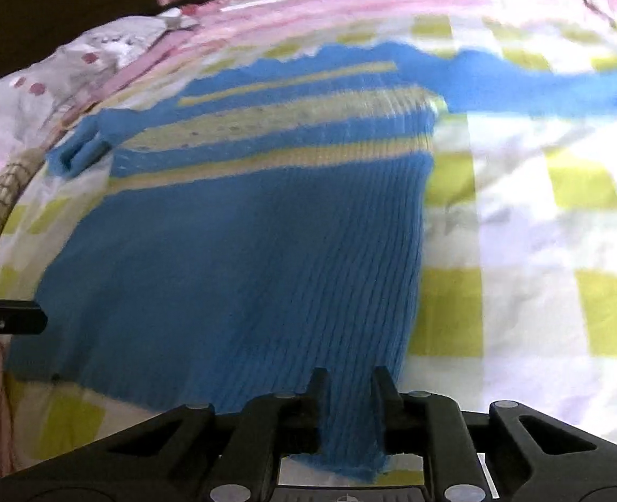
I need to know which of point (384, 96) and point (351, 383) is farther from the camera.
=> That's point (384, 96).
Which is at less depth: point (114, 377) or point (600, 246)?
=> The nearer one is point (600, 246).
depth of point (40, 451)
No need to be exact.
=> I'd estimate 20 centimetres.
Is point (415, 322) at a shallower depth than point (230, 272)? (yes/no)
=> yes
